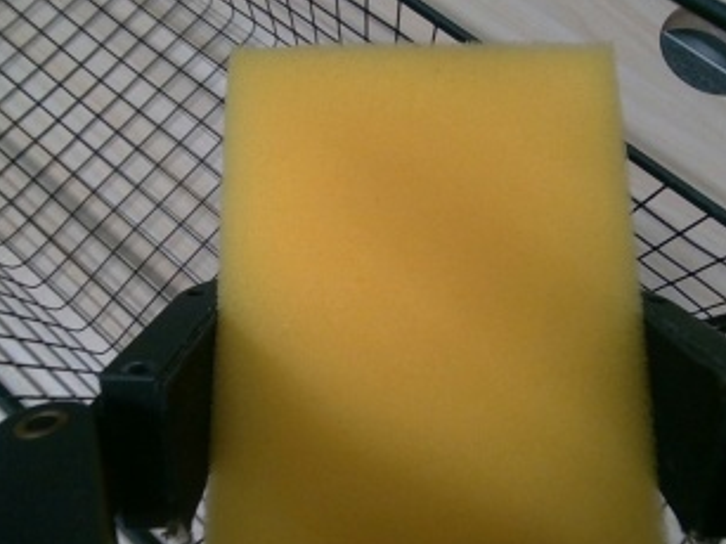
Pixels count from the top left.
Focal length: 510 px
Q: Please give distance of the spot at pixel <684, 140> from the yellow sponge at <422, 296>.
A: About 7.7 inches
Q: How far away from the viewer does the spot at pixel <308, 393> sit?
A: About 3.2 inches
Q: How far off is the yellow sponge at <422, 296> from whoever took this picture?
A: About 3.2 inches
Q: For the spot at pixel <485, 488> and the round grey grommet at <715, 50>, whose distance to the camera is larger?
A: The round grey grommet at <715, 50>
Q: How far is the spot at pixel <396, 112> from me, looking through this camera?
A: About 3.5 inches
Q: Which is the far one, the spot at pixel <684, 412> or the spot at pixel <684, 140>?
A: The spot at pixel <684, 140>
